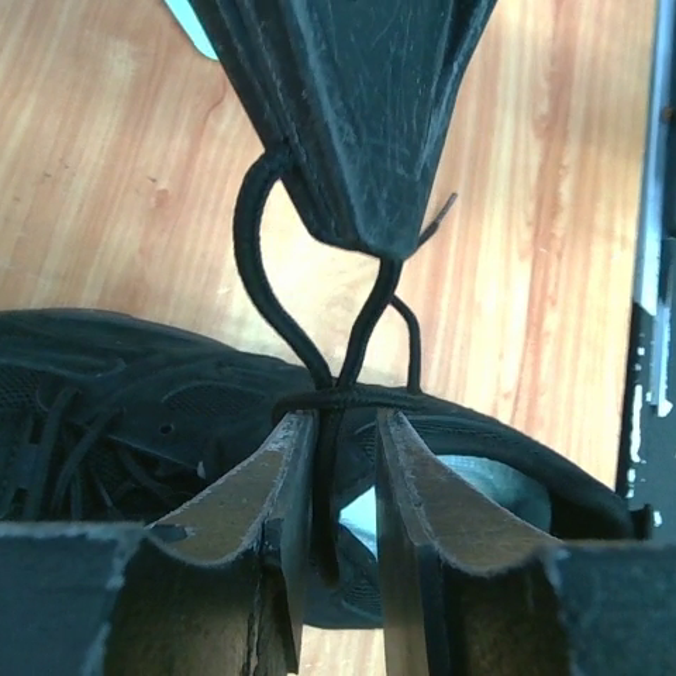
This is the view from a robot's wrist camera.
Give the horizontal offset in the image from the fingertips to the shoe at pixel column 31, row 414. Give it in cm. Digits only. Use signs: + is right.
-9.0
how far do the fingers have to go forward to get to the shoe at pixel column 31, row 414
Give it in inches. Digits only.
0.5
